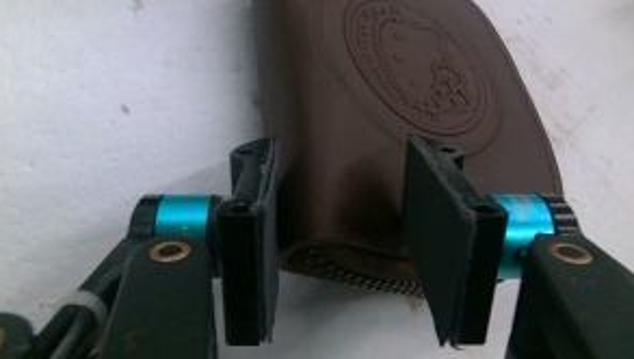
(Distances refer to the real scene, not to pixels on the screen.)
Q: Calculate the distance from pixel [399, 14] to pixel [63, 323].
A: approx. 4.3 in
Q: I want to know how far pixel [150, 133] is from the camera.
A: approx. 4.5 in
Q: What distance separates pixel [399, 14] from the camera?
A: approx. 5.0 in
